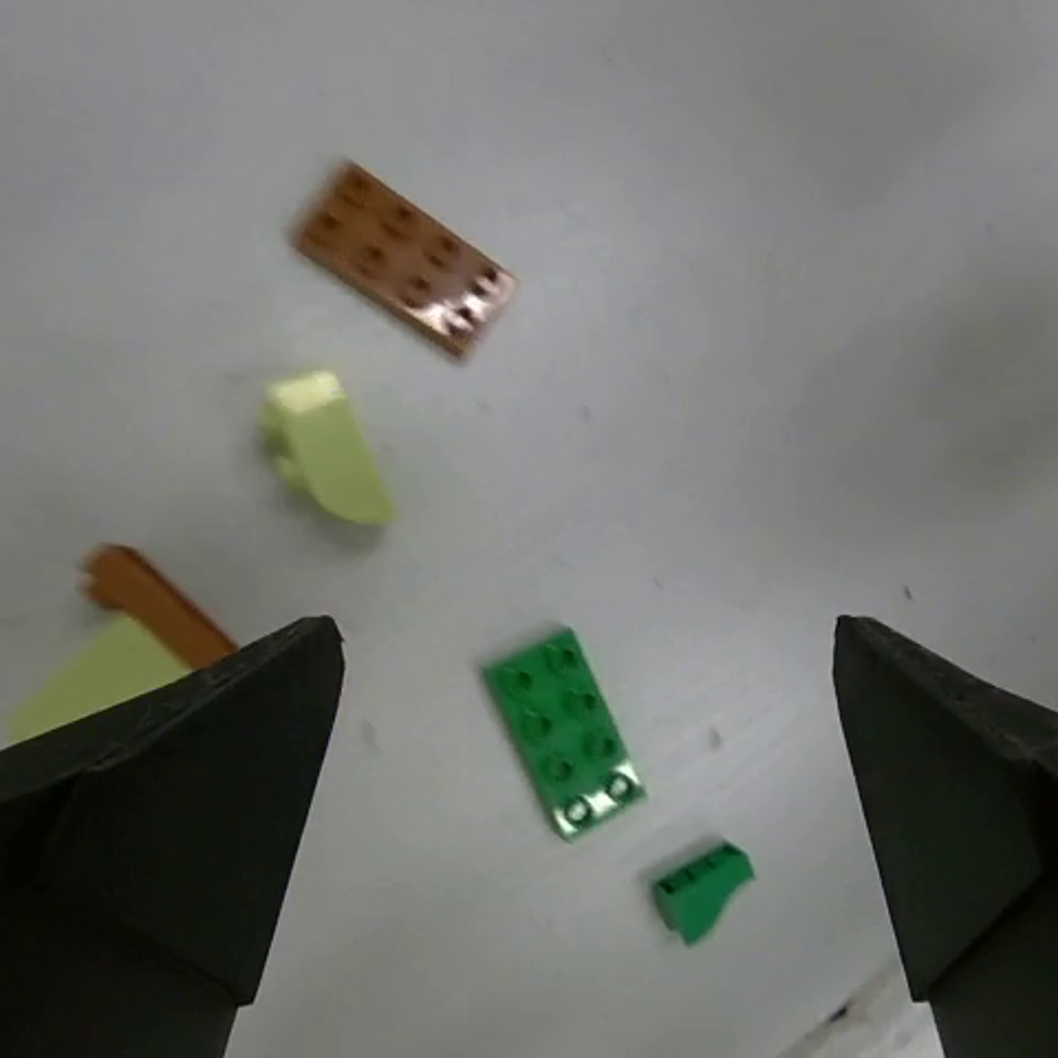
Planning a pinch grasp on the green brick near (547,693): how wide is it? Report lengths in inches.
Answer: Approximately 1.3 in.
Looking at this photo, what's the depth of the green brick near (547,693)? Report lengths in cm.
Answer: Approximately 28.0 cm.
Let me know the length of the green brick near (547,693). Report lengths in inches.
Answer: Approximately 2.5 in.
